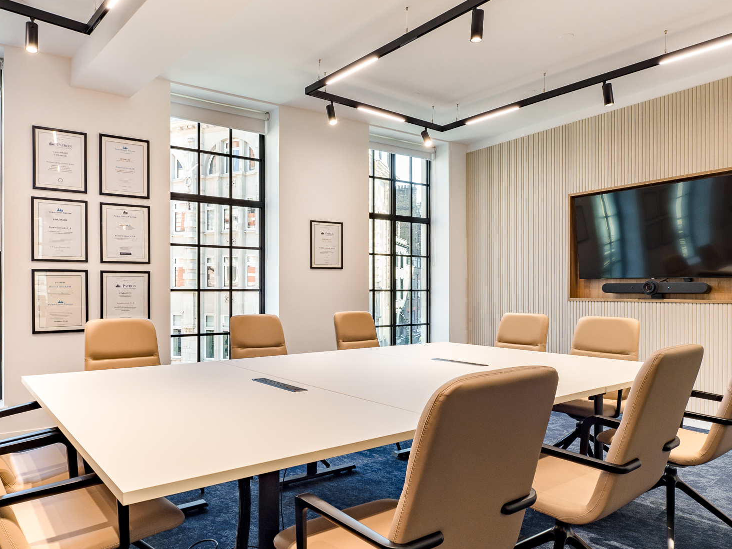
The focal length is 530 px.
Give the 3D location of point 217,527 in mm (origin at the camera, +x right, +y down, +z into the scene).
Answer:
(-811, 1383, 2738)

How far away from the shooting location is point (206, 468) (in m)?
1.29

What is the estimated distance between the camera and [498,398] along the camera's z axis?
1.22m

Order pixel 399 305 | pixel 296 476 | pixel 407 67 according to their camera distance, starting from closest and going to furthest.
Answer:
pixel 296 476
pixel 407 67
pixel 399 305

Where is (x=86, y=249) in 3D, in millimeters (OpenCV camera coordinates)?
(-2530, -217, 4712)

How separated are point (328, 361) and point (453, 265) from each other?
14.8 ft

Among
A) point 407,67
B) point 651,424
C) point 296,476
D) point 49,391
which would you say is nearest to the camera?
point 651,424

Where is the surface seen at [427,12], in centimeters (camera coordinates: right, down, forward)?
(45, -196, 424)

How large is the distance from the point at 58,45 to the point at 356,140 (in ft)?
10.8

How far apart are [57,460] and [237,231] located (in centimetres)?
403

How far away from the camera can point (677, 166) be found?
18.4 feet

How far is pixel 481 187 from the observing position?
7680 millimetres

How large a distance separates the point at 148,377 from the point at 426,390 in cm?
149

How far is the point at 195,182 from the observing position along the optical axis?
5.87m

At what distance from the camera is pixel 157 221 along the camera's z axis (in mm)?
5116

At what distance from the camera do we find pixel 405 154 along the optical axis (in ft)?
24.9

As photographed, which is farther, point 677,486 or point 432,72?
point 432,72

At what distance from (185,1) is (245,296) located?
11.0ft

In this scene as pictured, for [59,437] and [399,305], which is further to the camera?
[399,305]

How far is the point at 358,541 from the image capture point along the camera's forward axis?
5.07 ft

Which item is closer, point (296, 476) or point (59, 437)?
point (59, 437)

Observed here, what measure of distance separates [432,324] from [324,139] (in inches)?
122

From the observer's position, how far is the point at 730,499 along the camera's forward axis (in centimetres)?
328
